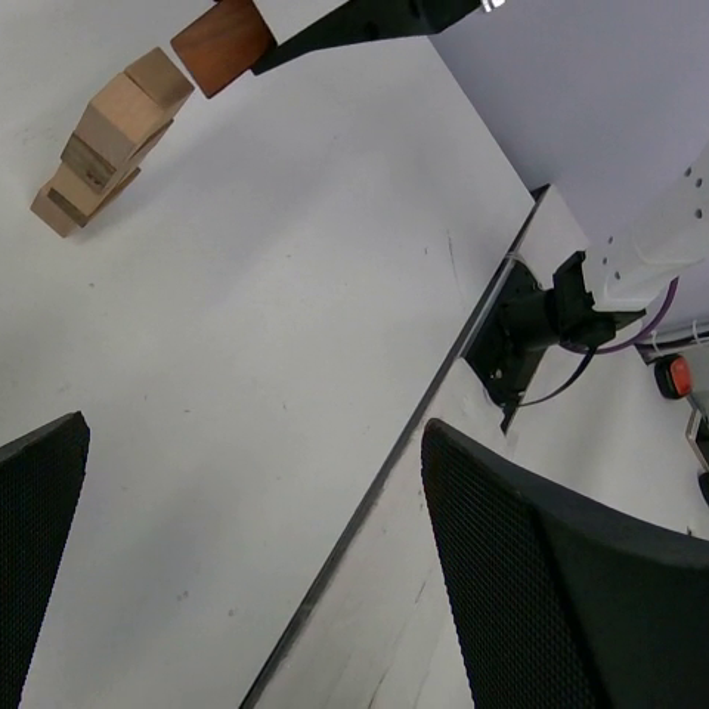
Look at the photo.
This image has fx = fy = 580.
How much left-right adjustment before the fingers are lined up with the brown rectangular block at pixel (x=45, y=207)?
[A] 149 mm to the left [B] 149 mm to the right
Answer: A
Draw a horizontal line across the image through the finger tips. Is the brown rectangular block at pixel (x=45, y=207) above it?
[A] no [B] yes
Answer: B
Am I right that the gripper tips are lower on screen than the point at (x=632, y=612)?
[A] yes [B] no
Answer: B
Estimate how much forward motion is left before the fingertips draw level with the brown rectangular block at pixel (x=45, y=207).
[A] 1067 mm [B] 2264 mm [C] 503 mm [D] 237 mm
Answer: D
